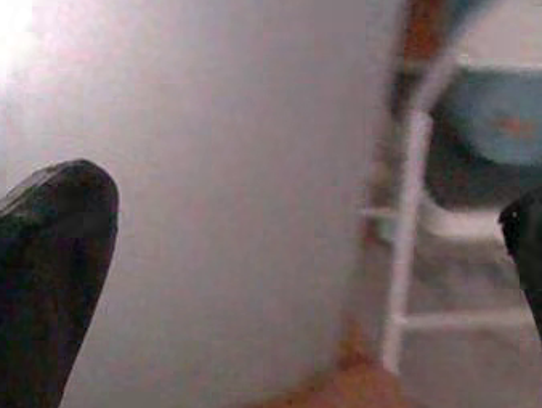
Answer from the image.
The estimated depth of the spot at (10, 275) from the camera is 7.0 centimetres.
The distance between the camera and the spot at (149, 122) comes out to 48.5 centimetres.
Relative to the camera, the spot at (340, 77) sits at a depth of 55.6 centimetres.
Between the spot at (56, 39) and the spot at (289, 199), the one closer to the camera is the spot at (56, 39).
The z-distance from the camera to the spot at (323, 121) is 57.3 centimetres.
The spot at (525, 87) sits 78.9 centimetres from the camera.
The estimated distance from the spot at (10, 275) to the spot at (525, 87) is 81.0 centimetres.
